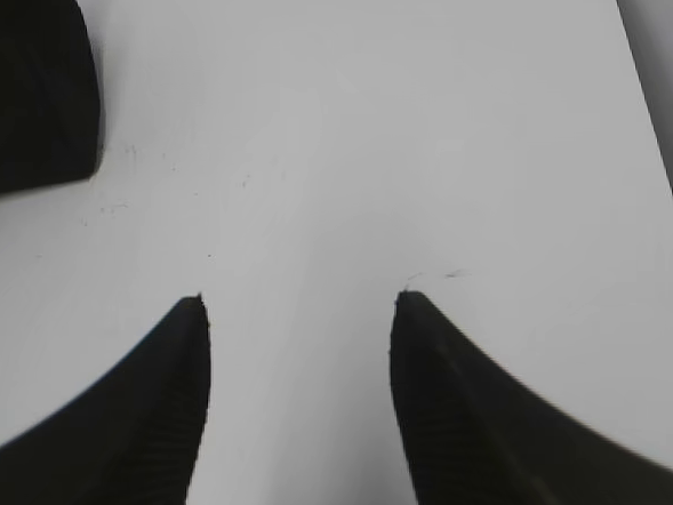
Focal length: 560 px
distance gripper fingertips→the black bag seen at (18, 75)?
About 331 mm

